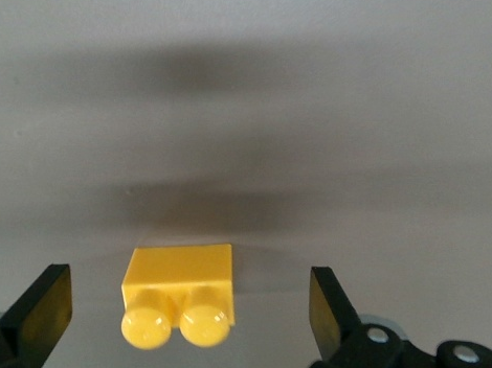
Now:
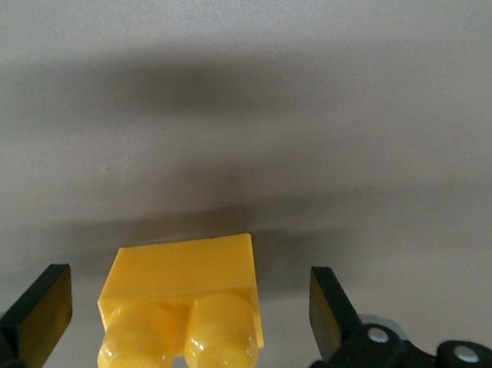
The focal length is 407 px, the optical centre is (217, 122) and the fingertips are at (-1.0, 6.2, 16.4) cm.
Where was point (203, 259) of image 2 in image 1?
[196, 261]
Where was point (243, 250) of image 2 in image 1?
[225, 256]
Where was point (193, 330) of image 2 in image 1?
[186, 309]
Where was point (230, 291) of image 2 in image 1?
[214, 284]
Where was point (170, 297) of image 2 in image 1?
[172, 286]
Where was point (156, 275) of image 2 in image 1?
[162, 270]
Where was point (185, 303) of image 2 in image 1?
[182, 290]
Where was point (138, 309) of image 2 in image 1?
[149, 294]
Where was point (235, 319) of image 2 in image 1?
[216, 303]
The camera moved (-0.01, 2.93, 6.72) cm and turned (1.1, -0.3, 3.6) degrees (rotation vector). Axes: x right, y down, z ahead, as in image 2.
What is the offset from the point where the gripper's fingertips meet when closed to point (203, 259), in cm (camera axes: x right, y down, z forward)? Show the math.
Same point in image 1: (196, 261)
Lens distortion: small, but the point shifts too little to triangulate reliably
Depth by eye ≈ 17.6 cm
Right of the camera = (x - centre x) × depth / focal length = (203 - 217) × 17.6 / 407 = -0.6 cm
Down from the camera = (y - centre y) × depth / focal length = (259 - 122) × 17.6 / 407 = 5.9 cm
Offset = (right, down, depth) - fingertips = (-0.6, 5.9, 17.6) - (-1.0, 6.2, 16.4) = (0.4, -0.3, 1.2) cm
Between the fingers? maybe
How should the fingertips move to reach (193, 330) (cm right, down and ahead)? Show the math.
Same point in image 1: (186, 309)
Lens distortion: small
With the camera's turn undone = (186, 309) rotated by (-1.1, 0.3, -3.6) degrees = (200, 320)
Parallax in y = 320 - 330 = -10 px
Pixels from centre = 320 - 122 = 198 px
Depth = (focal length × move down - pixels from centre × move ahead) / parallax = (407 × 2.93 - 198 × 6.72) / (-10) = (1192.51 - 1330.56) / (-10) = -138.05 / (-10) = 13.8 cm
Right of the camera = (x - centre x) × depth / focal length = (193 - 217) × 13.8 / 407 = -0.8 cm
Down from the camera = (y - centre y) × depth / focal length = (330 - 122) × 13.8 / 407 = 7.1 cm
Offset = (right, down, depth) - fingertips = (-0.8, 7.1, 13.8) - (-1.0, 6.2, 16.4) = (0.2, 0.9, -2.6) cm
Between the fingers? maybe
